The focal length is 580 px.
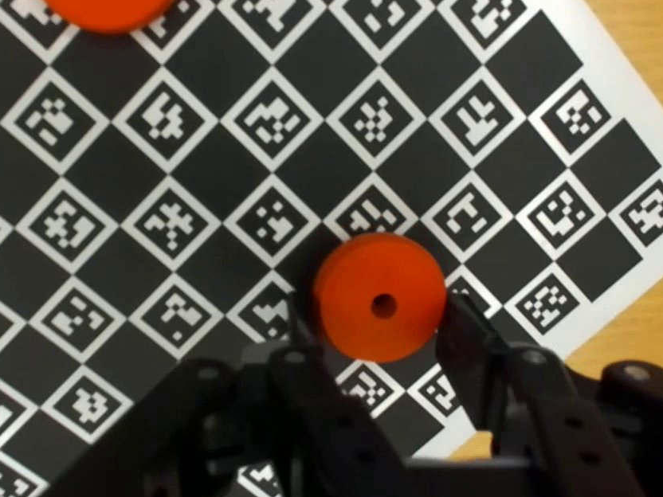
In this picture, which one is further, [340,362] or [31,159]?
[340,362]

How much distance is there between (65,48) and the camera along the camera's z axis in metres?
0.141

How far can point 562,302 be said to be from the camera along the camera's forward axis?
18.8cm

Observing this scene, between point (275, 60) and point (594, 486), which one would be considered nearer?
point (594, 486)

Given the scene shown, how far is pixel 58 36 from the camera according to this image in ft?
0.457

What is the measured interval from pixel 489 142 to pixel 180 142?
0.085m

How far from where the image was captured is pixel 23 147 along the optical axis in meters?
0.146

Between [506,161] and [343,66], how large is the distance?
0.177 feet

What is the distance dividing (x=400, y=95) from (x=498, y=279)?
6.4 centimetres

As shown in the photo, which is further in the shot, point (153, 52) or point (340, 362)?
point (340, 362)

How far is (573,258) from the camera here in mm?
184

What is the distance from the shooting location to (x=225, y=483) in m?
0.118

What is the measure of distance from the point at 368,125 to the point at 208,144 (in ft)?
0.143

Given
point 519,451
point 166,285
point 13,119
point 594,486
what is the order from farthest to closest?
point 166,285, point 13,119, point 519,451, point 594,486

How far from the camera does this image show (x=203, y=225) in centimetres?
16.1

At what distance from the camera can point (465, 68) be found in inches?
6.31

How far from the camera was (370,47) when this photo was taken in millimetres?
154

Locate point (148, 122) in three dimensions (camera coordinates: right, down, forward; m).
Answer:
(-0.048, -0.033, 0.150)

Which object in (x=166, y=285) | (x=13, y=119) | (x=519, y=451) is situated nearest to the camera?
(x=519, y=451)

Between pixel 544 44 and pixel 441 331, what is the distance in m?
0.083

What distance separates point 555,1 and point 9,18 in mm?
139

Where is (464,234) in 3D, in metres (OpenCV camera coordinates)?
(0.038, -0.004, 0.175)

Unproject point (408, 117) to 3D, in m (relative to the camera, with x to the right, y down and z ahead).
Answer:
(0.021, -0.036, 0.162)
